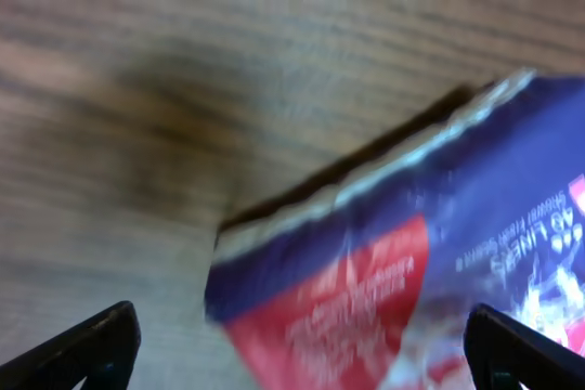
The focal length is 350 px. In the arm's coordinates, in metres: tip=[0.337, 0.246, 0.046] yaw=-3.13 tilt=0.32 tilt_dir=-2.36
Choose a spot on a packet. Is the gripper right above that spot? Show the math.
Packet: at (482, 218)
Going straight down, the gripper lands at: (294, 309)
Error right in the picture ≈ 0.056 m
Error up in the picture ≈ 0.025 m
Picture right, in the arm's axes = (cos(yaw), sin(yaw)) = (cos(-3.13), sin(-3.13)) = (-1.000, -0.012)
Picture up, in the arm's axes = (-sin(yaw), cos(yaw)) = (0.012, -1.000)
Move = error right × picture right + error up × picture up = 0.056 × (-1.000, -0.012) + 0.025 × (0.012, -1.000) = (-0.056, -0.026) m
New position = tip + move = (0.337, 0.246) + (-0.056, -0.026) = (0.281, 0.220) m
Distance to move = √((-0.056)² + (-0.026)²) = 0.062 m
Lined up (within 0.02 m)? 0.062 ≥ 0.02, so no
